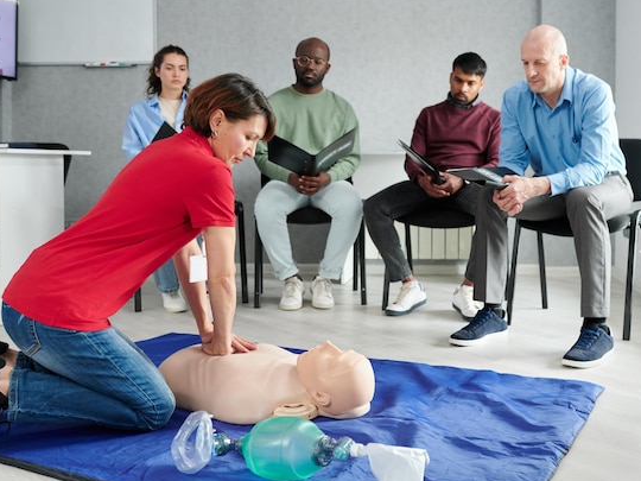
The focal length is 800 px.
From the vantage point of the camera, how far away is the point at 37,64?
5.15 m

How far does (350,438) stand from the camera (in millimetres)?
1751

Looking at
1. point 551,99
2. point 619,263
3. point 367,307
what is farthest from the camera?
point 619,263

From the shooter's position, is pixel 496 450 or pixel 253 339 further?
pixel 253 339

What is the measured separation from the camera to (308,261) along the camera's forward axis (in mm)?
5114

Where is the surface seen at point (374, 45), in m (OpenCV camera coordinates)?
(0.33, -1.20, 4.95)

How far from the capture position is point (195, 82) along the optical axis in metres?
5.10

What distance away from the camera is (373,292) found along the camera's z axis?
426 centimetres

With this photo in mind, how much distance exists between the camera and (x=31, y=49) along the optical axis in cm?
512

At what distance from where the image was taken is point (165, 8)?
5.04 m

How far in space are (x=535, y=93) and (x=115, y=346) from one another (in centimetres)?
195

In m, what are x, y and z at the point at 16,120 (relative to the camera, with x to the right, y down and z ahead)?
(-1.98, -0.78, 5.24)

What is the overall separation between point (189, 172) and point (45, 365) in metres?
0.55

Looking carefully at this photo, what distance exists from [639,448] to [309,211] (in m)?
2.20

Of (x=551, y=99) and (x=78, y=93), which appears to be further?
(x=78, y=93)

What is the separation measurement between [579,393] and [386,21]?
10.7ft

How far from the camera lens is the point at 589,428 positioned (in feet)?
6.56

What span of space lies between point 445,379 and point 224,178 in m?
1.00

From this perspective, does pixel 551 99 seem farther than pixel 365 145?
No

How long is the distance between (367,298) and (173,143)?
227cm

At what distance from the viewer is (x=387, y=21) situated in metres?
4.94

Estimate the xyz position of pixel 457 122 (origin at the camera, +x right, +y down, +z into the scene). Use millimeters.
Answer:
(648, -556, 3786)

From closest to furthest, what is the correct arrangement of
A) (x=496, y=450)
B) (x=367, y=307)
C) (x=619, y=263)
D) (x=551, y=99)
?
(x=496, y=450) → (x=551, y=99) → (x=367, y=307) → (x=619, y=263)
